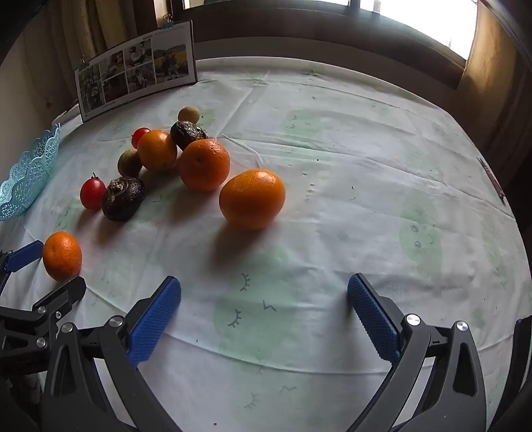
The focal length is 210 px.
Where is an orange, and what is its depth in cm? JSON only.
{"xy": [252, 198], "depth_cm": 11.3}
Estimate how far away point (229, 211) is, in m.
0.12
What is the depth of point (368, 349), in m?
0.09
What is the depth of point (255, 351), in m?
0.09
